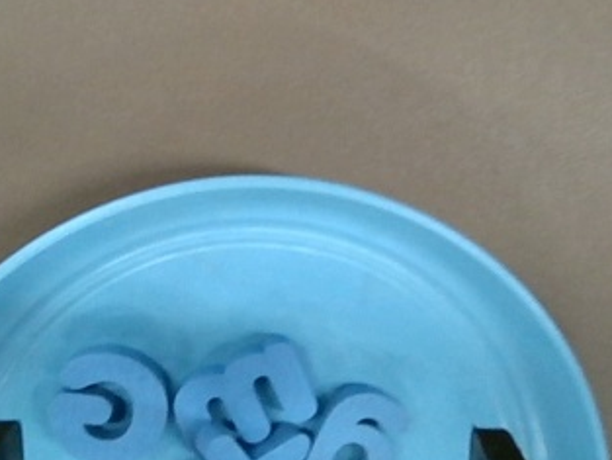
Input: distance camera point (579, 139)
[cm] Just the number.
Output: 22.1
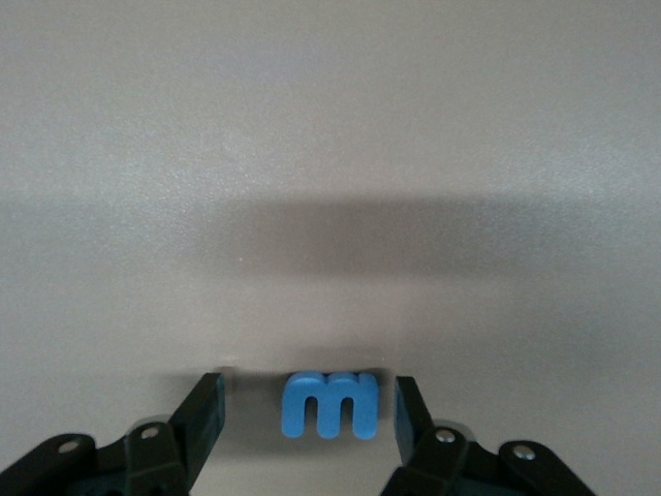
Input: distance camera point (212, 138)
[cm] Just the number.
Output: 14.8
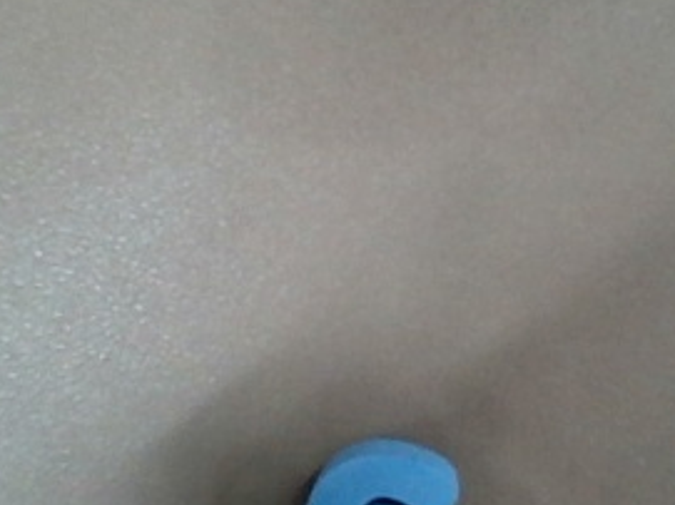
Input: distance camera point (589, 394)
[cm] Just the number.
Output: 15.3
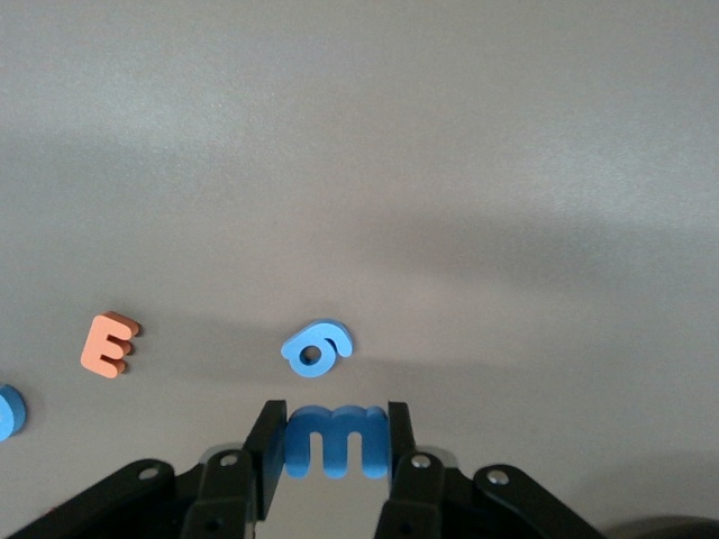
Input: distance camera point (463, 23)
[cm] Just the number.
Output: 19.3
